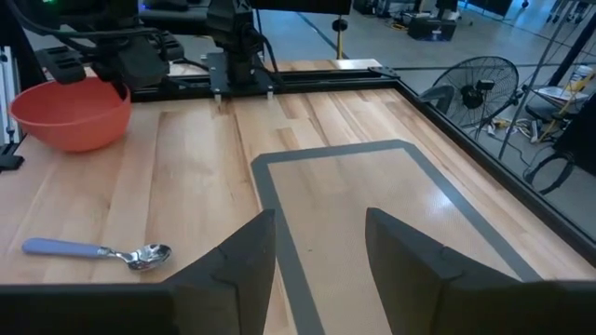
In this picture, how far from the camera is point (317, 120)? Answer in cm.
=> 58.8 centimeters
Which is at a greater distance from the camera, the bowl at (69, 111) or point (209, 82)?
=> point (209, 82)
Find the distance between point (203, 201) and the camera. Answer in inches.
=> 15.9 inches
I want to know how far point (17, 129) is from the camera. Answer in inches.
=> 18.5 inches
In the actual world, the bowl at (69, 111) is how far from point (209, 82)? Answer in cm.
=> 25.4 centimeters
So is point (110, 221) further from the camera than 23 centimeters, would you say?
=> yep
